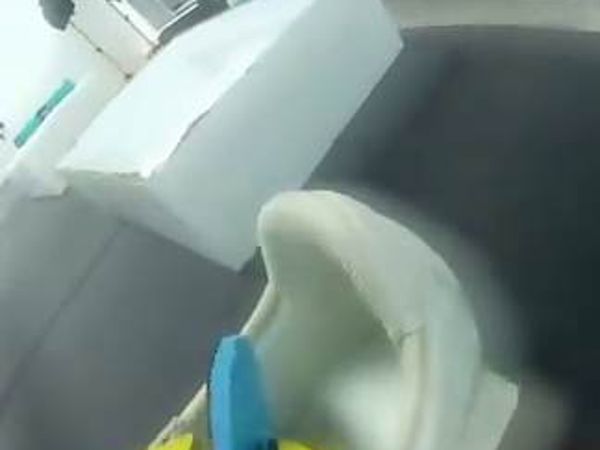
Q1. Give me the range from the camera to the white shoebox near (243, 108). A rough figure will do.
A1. Around 10 inches

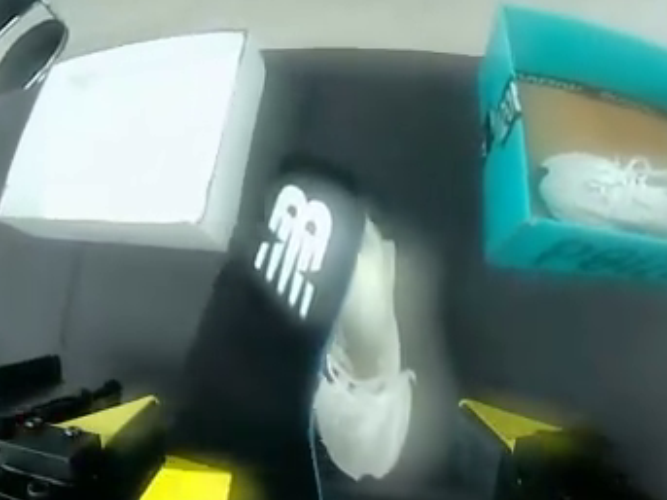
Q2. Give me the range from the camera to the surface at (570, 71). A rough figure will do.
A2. Around 19 inches

